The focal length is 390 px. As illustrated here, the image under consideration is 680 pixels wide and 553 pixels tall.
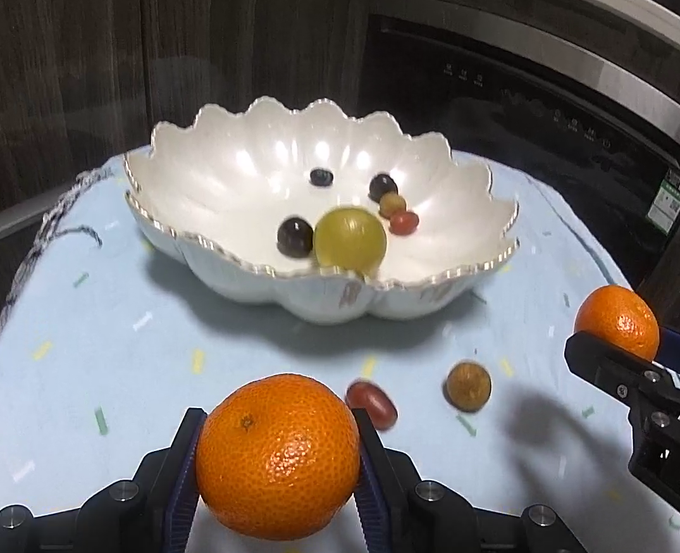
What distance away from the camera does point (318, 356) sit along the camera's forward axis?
216 mm

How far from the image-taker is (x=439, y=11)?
0.510 m

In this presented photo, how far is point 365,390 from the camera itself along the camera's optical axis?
0.188 m

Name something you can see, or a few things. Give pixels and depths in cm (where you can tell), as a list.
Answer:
- orange mandarin (277, 455): 8.0 cm
- white scalloped bowl (217, 155): 32.5 cm
- red grape (372, 402)
- yellow-green fruit (350, 240): 23.5 cm
- small brown fruit (469, 387): 19.7 cm

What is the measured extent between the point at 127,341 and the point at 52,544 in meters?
0.164

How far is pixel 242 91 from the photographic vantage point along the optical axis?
55.7 cm

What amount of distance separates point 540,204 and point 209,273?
411 mm

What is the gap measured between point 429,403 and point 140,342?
0.167m

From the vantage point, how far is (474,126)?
580 mm

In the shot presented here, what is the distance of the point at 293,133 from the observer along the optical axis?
37.0cm

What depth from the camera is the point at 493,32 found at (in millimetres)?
472

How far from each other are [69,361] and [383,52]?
674mm

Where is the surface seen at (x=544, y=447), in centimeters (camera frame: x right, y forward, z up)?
(12.5, 19.1, -9.4)

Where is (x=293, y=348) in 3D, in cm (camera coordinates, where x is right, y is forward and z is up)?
(-2.6, 21.7, -4.1)

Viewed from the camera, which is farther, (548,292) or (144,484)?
(548,292)

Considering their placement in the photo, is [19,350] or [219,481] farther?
[19,350]

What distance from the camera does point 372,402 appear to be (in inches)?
7.28

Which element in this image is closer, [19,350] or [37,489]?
[37,489]
